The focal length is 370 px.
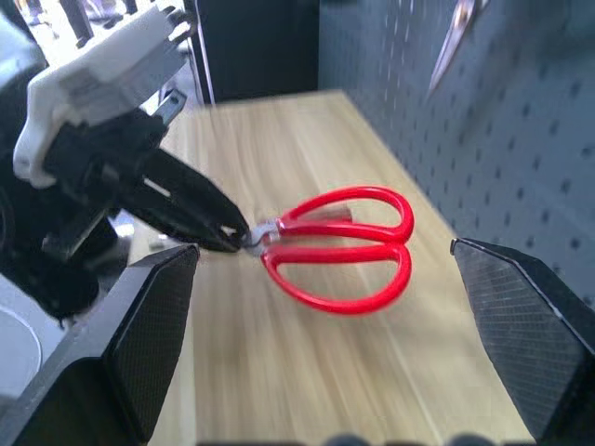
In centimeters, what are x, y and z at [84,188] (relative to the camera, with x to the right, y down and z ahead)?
(-10.1, -1.7, 17.6)

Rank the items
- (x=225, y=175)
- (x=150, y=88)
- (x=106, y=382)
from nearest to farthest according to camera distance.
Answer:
(x=106, y=382) < (x=150, y=88) < (x=225, y=175)

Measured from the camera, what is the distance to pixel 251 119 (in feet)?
1.566

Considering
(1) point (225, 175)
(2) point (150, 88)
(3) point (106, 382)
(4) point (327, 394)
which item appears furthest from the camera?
(1) point (225, 175)

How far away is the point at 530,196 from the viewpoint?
9.49 inches

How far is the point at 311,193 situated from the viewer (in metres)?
0.370

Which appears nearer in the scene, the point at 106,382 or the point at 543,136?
the point at 106,382

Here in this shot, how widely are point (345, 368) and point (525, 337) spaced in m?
0.180

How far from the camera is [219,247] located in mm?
210

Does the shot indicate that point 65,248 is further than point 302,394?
No

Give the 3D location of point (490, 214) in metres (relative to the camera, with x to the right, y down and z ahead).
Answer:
(0.151, -0.007, 0.279)

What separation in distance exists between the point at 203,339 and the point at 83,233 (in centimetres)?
11.1

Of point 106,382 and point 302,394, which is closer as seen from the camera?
point 106,382

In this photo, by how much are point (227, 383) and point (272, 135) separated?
30.2 centimetres

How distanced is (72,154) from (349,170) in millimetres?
284

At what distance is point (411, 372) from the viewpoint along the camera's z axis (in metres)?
0.234

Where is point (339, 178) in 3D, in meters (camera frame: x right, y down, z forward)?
(0.049, -0.047, 0.386)

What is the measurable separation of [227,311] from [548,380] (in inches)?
9.01

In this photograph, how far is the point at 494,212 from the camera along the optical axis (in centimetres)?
27.6

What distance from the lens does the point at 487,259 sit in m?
0.089

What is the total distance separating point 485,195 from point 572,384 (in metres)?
0.247

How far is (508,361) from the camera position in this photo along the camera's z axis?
0.079 m

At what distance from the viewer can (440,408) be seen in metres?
0.218
